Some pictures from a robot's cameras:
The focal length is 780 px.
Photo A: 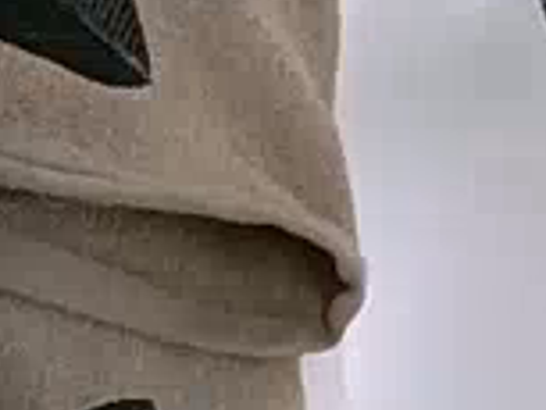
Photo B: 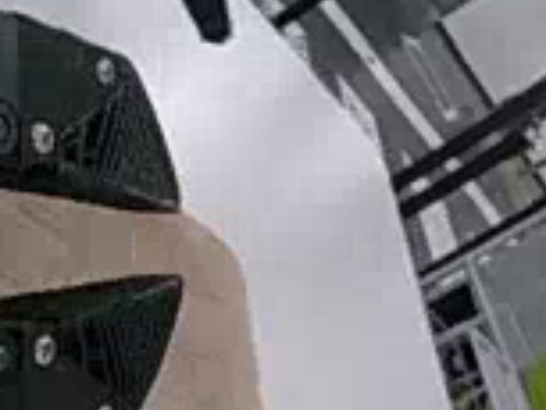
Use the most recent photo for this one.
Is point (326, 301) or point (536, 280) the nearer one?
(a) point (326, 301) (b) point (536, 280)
(a)
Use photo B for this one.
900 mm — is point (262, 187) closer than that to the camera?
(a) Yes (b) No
(a)
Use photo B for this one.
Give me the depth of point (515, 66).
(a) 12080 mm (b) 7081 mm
(b)
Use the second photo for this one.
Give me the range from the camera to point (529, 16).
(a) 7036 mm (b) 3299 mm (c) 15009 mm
(a)
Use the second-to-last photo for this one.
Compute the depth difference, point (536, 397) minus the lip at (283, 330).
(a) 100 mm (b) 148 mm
(a)
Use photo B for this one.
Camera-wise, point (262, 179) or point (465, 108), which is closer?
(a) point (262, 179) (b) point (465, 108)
(a)
